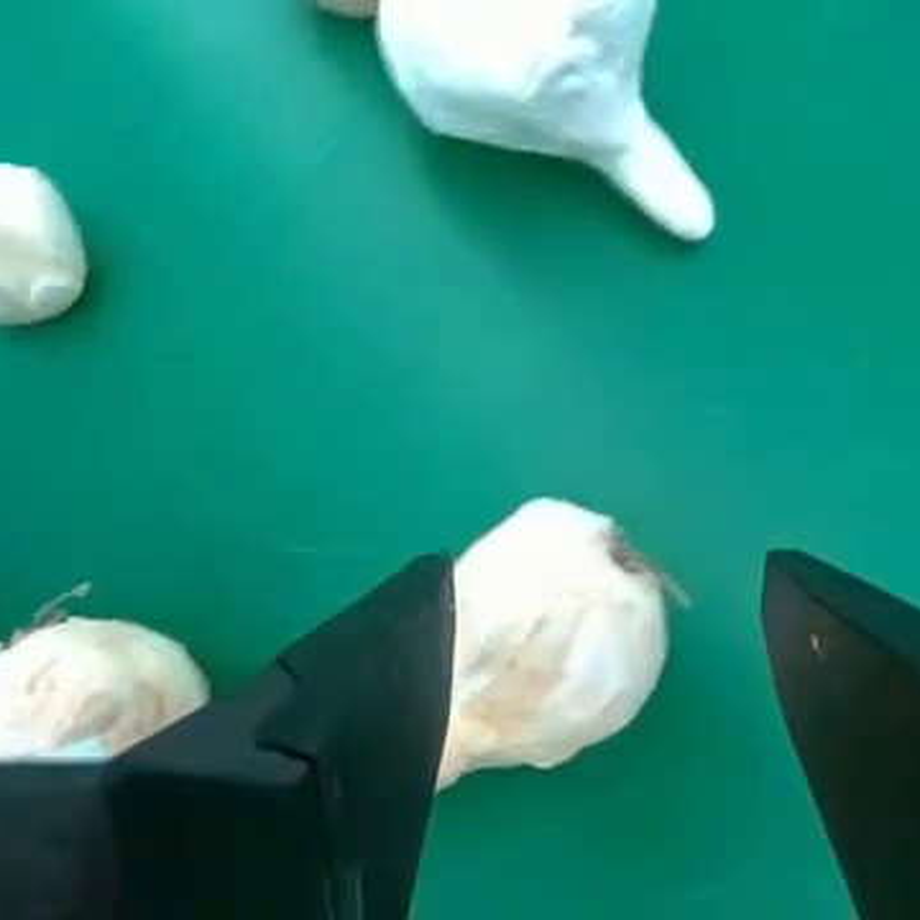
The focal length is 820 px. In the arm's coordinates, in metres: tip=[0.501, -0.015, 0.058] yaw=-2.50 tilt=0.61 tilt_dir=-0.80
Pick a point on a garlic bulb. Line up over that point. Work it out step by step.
Garlic bulb: pixel (553, 635)
Going straight down, the gripper lands at: (594, 604)
Offset right in the picture ≈ -0.006 m
Offset up in the picture ≈ -0.004 m
Picture right, in the arm's axes = (cos(yaw), sin(yaw)) = (cos(-2.50), sin(-2.50)) = (-0.801, -0.598)
Picture up, in the arm's axes = (-sin(yaw), cos(yaw)) = (0.598, -0.801)
Move = offset right * picture right + offset up * picture up = -0.006 * (-0.801, -0.598) + (-0.004) * (0.598, -0.801) = (0.002, 0.007) m
Target = tip + move = (0.501, -0.015) + (0.002, 0.007) = (0.503, -0.008) m
Distance to move = sqrt(0.002^2 + 0.007^2) = 0.007 m
Lined up already (within 0.02 m)? 0.007 < 0.02, so yes
